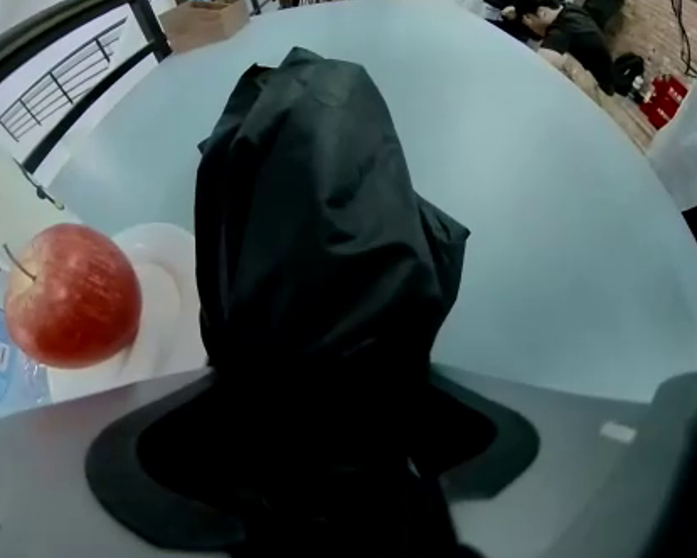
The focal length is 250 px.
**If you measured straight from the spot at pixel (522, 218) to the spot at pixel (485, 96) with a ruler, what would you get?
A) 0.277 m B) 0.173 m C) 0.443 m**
B

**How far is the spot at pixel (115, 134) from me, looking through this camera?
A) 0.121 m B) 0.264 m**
B

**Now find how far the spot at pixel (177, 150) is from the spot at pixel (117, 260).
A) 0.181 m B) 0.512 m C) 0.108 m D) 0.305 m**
A

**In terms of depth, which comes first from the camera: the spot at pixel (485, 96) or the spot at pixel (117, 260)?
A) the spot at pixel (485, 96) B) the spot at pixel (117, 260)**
B

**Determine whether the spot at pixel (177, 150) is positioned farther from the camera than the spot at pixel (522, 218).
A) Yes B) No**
A

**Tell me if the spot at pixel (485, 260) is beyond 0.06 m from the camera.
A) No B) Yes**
B

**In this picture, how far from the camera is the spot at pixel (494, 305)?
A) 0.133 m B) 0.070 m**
A

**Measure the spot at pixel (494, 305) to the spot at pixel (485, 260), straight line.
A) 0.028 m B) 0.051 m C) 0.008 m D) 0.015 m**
A

